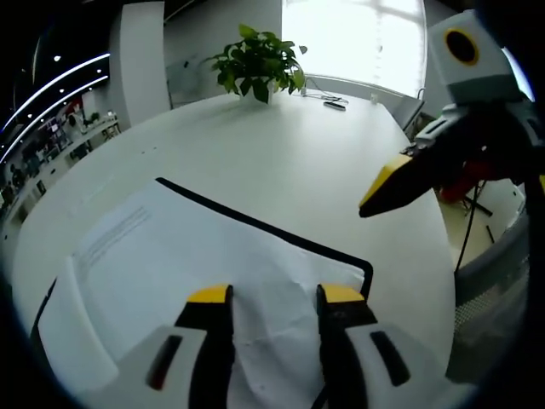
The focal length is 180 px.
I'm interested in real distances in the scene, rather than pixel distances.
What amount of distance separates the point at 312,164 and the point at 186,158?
0.747 ft

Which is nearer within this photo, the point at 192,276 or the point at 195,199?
the point at 192,276

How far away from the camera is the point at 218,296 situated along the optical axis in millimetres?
91

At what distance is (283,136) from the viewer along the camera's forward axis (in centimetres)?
36.7

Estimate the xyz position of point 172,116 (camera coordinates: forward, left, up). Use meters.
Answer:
(0.656, 0.471, 0.407)

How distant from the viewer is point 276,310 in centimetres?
10.4

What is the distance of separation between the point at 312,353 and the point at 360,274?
7.6cm

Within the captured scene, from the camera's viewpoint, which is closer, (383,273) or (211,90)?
(383,273)

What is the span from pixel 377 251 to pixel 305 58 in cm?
241.6

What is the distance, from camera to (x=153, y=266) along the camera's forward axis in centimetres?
12.8

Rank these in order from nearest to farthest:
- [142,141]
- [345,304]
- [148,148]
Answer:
[345,304], [148,148], [142,141]

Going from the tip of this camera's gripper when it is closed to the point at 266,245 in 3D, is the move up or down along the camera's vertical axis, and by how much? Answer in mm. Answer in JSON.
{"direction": "up", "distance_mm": 25}

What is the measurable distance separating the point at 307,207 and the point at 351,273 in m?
0.093

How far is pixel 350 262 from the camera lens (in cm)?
14.5

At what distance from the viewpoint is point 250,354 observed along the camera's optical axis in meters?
0.082

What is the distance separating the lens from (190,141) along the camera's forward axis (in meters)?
0.370

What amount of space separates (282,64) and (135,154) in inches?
21.10

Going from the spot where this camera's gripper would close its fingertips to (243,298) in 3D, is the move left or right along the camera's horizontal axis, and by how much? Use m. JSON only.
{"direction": "left", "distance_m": 0.025}

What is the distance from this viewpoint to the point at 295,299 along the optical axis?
0.108 meters

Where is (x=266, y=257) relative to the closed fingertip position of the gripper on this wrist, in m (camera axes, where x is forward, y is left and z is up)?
(0.020, 0.010, 0.017)

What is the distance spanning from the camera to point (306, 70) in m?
1.768

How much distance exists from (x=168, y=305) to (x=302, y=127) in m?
0.451

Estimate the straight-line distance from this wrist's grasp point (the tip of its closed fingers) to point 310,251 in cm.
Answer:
5.1

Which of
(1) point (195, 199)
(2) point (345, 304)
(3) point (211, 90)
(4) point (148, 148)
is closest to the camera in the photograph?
(2) point (345, 304)

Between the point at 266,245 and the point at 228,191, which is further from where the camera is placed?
the point at 228,191

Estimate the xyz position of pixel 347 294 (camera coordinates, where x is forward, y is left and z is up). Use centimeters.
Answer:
(7.9, -3.8, -4.6)

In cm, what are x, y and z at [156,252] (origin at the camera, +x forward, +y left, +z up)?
(13.9, 11.2, -4.5)
